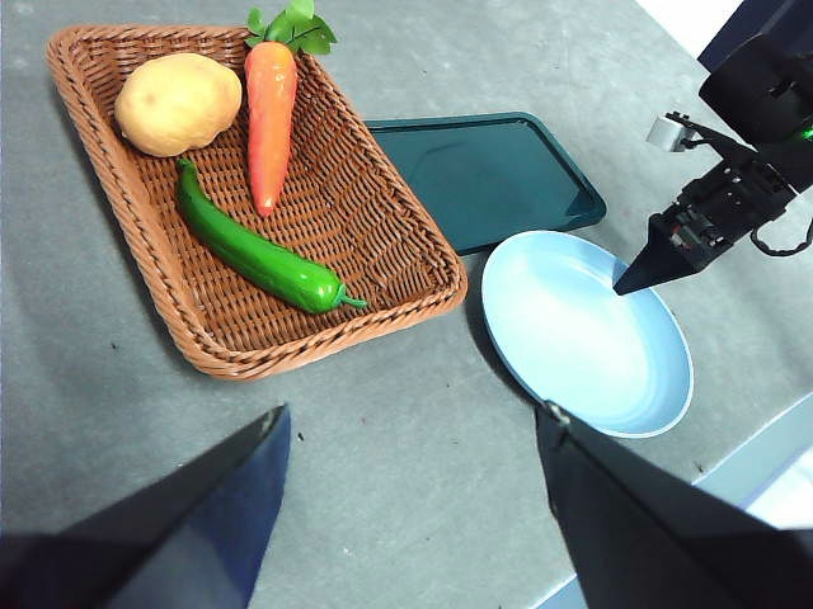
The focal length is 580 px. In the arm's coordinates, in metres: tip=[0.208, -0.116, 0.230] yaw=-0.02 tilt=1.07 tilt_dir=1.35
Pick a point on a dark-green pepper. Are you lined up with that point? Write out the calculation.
Dark-green pepper: at (254, 254)
Where the gripper would land, going straight down: below the picture
Error right in the picture ≈ -0.048 m
Error up in the picture ≈ 0.198 m
Picture right, in the arm's axes = (cos(yaw), sin(yaw)) = (cos(-0.02), sin(-0.02)) = (1.000, -0.020)
Picture up, in the arm's axes = (-sin(yaw), cos(yaw)) = (0.020, 1.000)
Move = error right × picture right + error up × picture up = -0.048 × (1.000, -0.020) + 0.198 × (0.020, 1.000) = (-0.044, 0.199) m
New position = tip + move = (0.208, -0.116) + (-0.044, 0.199) = (0.164, 0.083) m
Distance to move = √((-0.044)² + 0.199²) = 0.204 m
Lined up (within 0.02 m)? 0.204 ≥ 0.02, so no
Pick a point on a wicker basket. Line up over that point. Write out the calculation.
Wicker basket: at (438, 267)
Where the gripper would land, going straight down: below the picture
Error right in the picture ≈ 0.074 m
Error up in the picture ≈ 0.210 m
Picture right, in the arm's axes = (cos(yaw), sin(yaw)) = (cos(-0.02), sin(-0.02)) = (1.000, -0.020)
Picture up, in the arm's axes = (-sin(yaw), cos(yaw)) = (0.020, 1.000)
Move = error right × picture right + error up × picture up = 0.074 × (1.000, -0.020) + 0.210 × (0.020, 1.000) = (0.078, 0.209) m
New position = tip + move = (0.208, -0.116) + (0.078, 0.209) = (0.286, 0.093) m
Distance to move = √(0.078² + 0.209²) = 0.223 m
Lined up already (within 0.02 m)? 0.223 ≥ 0.02, so no
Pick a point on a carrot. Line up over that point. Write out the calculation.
Carrot: at (269, 121)
Where the gripper would land, going straight down: below the picture
Error right in the picture ≈ -0.058 m
Error up in the picture ≈ 0.311 m
Picture right, in the arm's axes = (cos(yaw), sin(yaw)) = (cos(-0.02), sin(-0.02)) = (1.000, -0.020)
Picture up, in the arm's axes = (-sin(yaw), cos(yaw)) = (0.020, 1.000)
Move = error right × picture right + error up × picture up = -0.058 × (1.000, -0.020) + 0.311 × (0.020, 1.000) = (-0.052, 0.312) m
New position = tip + move = (0.208, -0.116) + (-0.052, 0.312) = (0.156, 0.196) m
Distance to move = √((-0.052)² + 0.312²) = 0.316 m
Lined up already (within 0.02 m)? 0.316 ≥ 0.02, so no
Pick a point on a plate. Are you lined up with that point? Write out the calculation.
Plate: at (572, 329)
Where the gripper would land, going straight down: below the picture
Error right in the picture ≈ 0.219 m
Error up in the picture ≈ 0.232 m
Picture right, in the arm's axes = (cos(yaw), sin(yaw)) = (cos(-0.02), sin(-0.02)) = (1.000, -0.020)
Picture up, in the arm's axes = (-sin(yaw), cos(yaw)) = (0.020, 1.000)
Move = error right × picture right + error up × picture up = 0.219 × (1.000, -0.020) + 0.232 × (0.020, 1.000) = (0.224, 0.228) m
New position = tip + move = (0.208, -0.116) + (0.224, 0.228) = (0.432, 0.112) m
Distance to move = √(0.224² + 0.228²) = 0.320 m
Lined up (within 0.02 m)? 0.320 ≥ 0.02, so no
